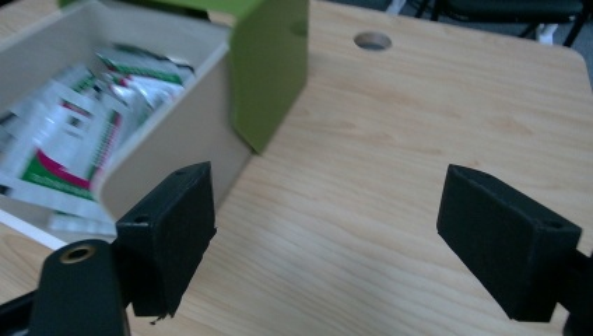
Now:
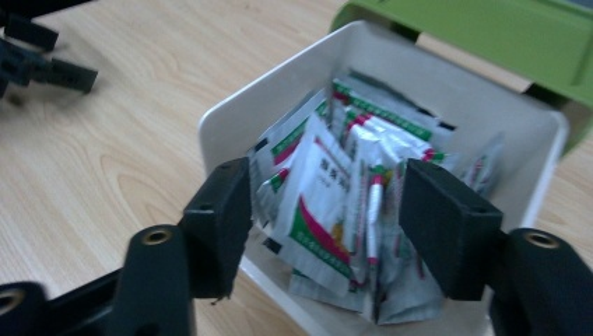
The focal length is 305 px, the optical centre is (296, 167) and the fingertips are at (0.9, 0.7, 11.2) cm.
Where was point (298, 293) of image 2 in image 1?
[64, 229]
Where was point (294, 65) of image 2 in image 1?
[32, 45]
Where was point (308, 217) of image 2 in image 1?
[50, 163]
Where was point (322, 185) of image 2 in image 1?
[71, 137]
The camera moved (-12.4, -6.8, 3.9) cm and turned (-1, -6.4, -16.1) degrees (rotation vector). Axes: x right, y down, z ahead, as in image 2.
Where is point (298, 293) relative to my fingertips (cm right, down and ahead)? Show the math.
Same point in image 1: (64, 229)
Lens distortion: small
Corrected for the turn = (64, 229) rotated by (1, 6.4, 16.1) degrees = (107, 162)
Shift in x = 107 - 298 = -191 px
Pixels from centre = 107 - 296 = -189 px
Depth = (focal length · move right - pixels from centre · move ahead) / shift = (305 · (-12.4) - (-189) · 3.9) / (-191) = (-3782 - (-737.1)) / (-191) = -3044.9 / (-191) = 15.9 cm
Right of the camera = (x - centre x) · depth / focal length = (298 - 296) · 15.9 / 305 = 0.1 cm
Down from the camera = (y - centre y) · depth / focal length = (293 - 167) · 15.9 / 305 = 6.6 cm
From the fingertips = (right, down, depth) - fingertips = (0.1, 6.6, 15.9) - (0.9, 0.7, 11.2) = (-0.8, 5.9, 4.7) cm
Between the fingers? no
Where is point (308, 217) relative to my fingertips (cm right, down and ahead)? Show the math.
Same point in image 1: (50, 163)
Lens distortion: small
Corrected for the turn = (50, 163) rotated by (1, 6.4, 16.1) degrees = (111, 100)
Shift in x = 111 - 308 = -197 px
Pixels from centre = 111 - 296 = -185 px
Depth = (focal length · move right - pixels from centre · move ahead) / shift = (305 · (-12.4) - (-185) · 3.9) / (-197) = (-3782 - (-721.5)) / (-197) = -3060.5 / (-197) = 15.5 cm
Right of the camera = (x - centre x) · depth / focal length = (308 - 296) · 15.5 / 305 = 0.6 cm
Down from the camera = (y - centre y) · depth / focal length = (217 - 167) · 15.5 / 305 = 2.5 cm
From the fingertips = (right, down, depth) - fingertips = (0.6, 2.5, 15.5) - (0.9, 0.7, 11.2) = (-0.3, 1.8, 4.3) cm
Between the fingers? no
